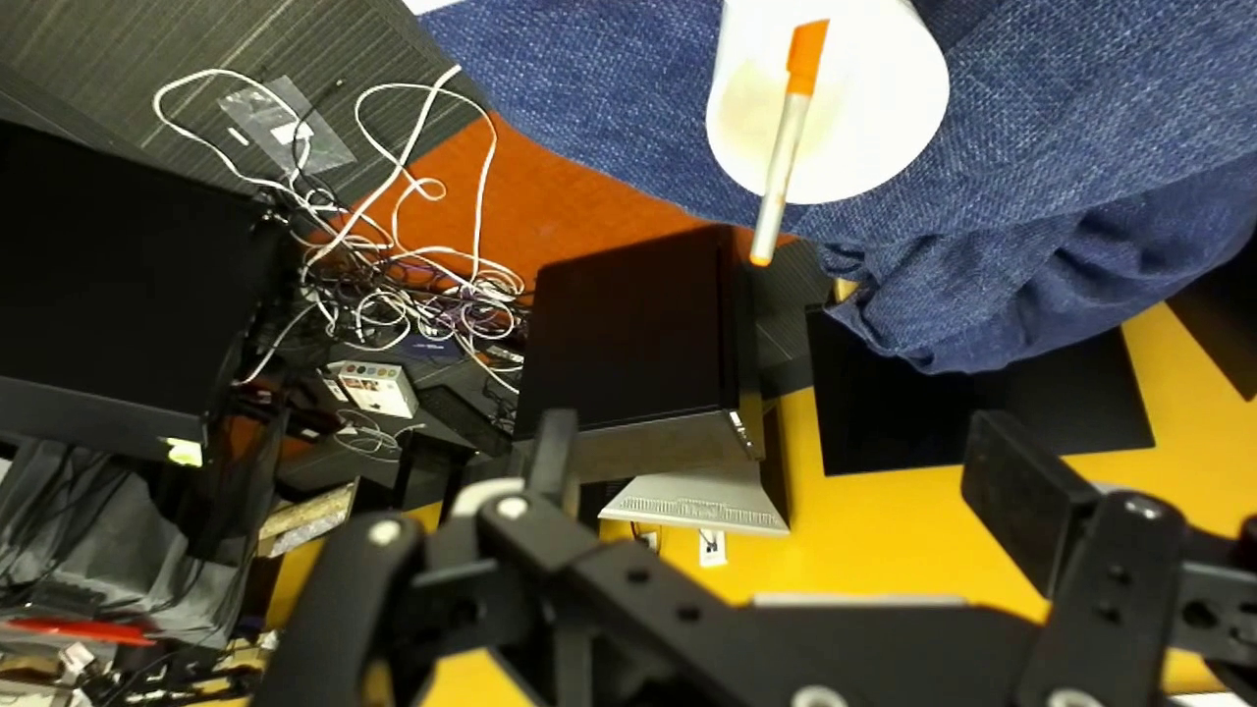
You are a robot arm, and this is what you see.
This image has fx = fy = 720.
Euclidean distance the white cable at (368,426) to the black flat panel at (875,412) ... 164.5 cm
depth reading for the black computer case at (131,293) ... 130.2 cm
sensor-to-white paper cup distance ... 30.4 cm
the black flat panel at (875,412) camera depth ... 131.4 cm
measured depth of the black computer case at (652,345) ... 137.0 cm
